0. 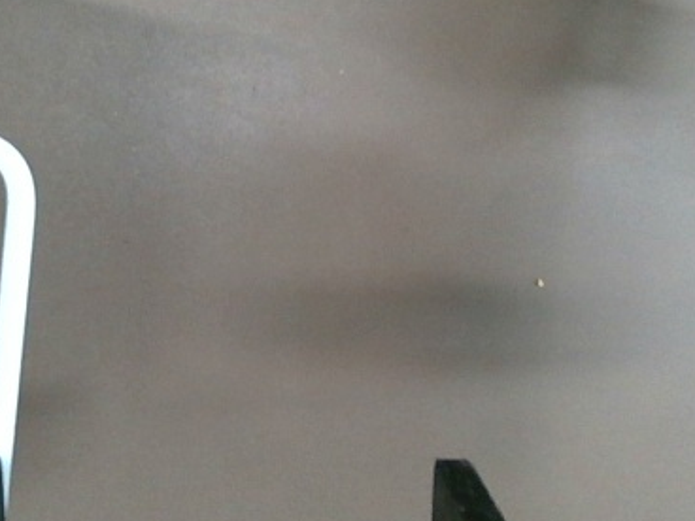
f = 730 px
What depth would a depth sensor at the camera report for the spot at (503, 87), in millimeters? roughly 414 mm
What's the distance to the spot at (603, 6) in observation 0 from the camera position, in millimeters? roughly 441 mm
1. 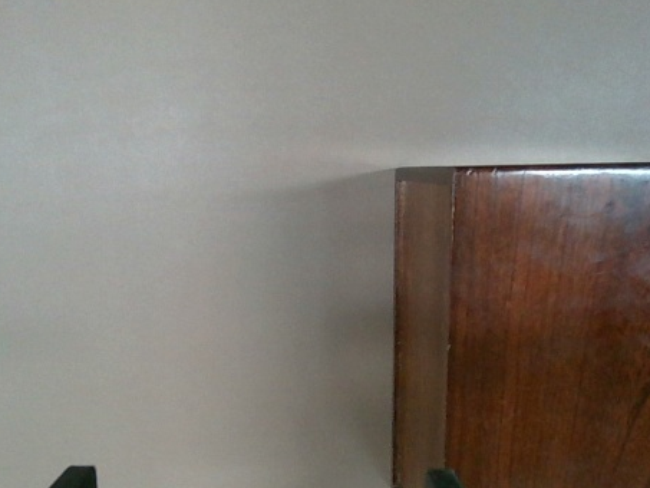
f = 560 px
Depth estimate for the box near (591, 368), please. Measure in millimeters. roughly 364 mm
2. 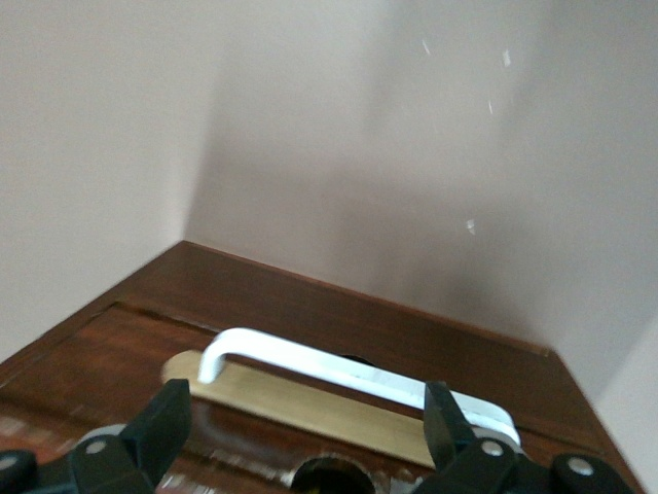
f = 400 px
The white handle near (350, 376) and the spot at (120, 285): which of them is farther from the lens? the spot at (120, 285)
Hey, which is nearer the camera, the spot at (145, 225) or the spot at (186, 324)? the spot at (186, 324)
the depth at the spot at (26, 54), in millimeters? roughly 323 mm
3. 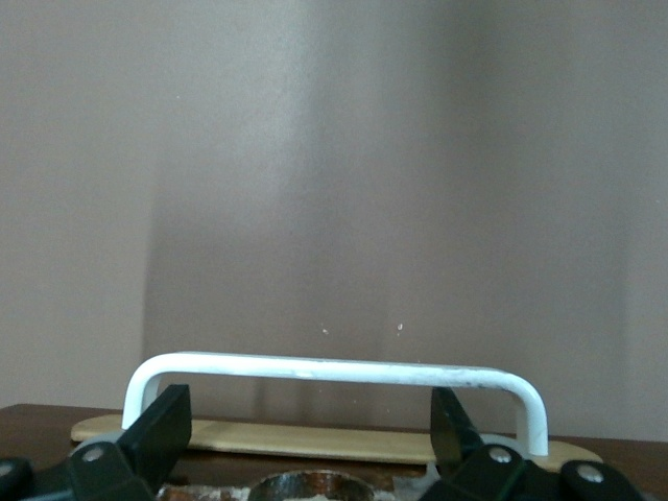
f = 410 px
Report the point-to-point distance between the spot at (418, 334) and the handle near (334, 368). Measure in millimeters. roughly 154 mm
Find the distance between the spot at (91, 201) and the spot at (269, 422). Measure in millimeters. roughly 216 mm
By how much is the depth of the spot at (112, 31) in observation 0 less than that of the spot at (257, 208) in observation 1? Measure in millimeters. 240 mm
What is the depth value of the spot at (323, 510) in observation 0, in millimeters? roughly 385 mm
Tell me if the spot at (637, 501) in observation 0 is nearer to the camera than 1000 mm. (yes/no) yes
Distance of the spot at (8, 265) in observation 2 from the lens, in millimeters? roughly 406 mm
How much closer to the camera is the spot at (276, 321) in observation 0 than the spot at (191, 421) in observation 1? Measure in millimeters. 214 mm
